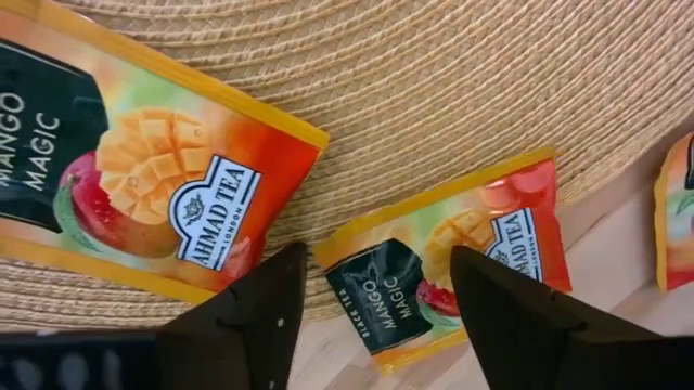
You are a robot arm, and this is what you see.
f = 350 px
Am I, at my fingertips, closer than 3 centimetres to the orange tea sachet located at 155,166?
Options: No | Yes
No
